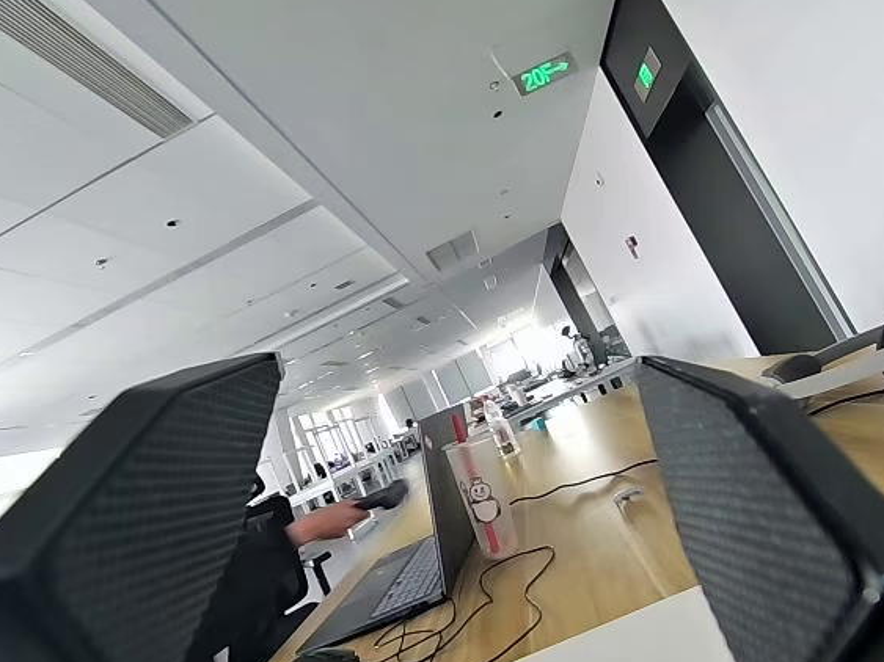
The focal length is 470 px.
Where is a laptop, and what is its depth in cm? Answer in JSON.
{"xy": [413, 578], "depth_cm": 74.6}
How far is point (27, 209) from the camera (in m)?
2.069
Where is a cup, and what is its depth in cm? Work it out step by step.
Position in the image: (479, 471)
Edge pixels: (465, 505), (507, 490)
Apparent size = sqrt((507 - 465)^2 + (505 - 490)^2) = 45 px
True size: about 6.6 cm
Depth = focal length * true size / apparent size = 470 * 6.6 / 45 = 68.9 cm
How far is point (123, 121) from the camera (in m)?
1.924
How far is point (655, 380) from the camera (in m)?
0.087
